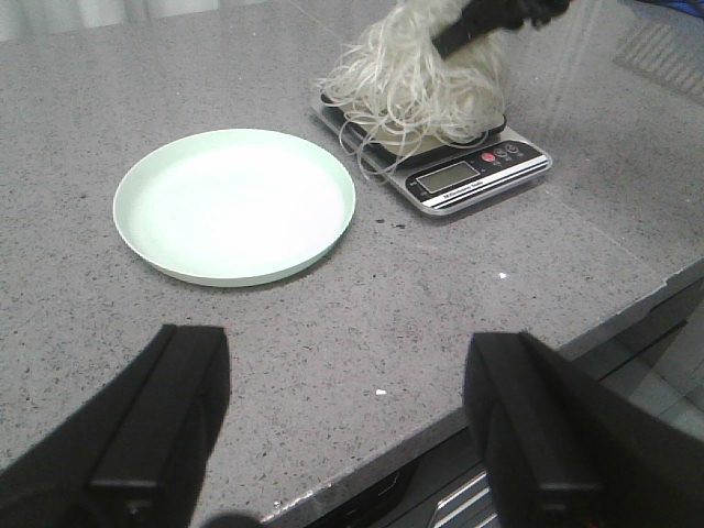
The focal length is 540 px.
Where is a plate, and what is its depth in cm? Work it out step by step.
Pixel: (238, 206)
Edge pixels: (113, 207), (353, 207)
Span in pixels = 353 − 113 = 240 px
Physical span ≈ 17.8 cm
Depth = focal length × physical span ÷ span in pixels = 540 × 17.8 ÷ 240 = 40.0 cm
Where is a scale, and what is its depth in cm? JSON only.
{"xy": [446, 178], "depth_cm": 45.0}
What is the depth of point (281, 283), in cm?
38.1
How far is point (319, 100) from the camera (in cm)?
52.6
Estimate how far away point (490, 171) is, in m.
0.462
